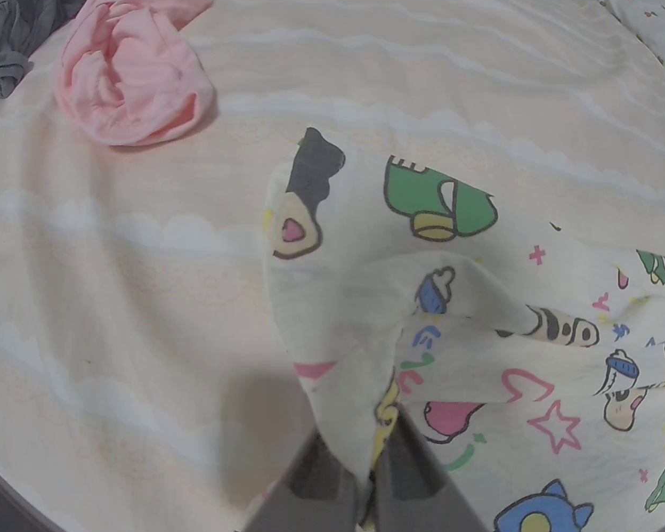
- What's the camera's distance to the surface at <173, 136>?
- 12.5 cm
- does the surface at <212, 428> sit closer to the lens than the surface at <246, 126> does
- Yep
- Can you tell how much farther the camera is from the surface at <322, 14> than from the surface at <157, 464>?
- 8.7 cm
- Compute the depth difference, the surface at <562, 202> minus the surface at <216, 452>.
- 3.6 cm
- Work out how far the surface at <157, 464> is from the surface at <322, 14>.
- 29.1 cm
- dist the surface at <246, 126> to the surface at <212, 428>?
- 13.4 cm
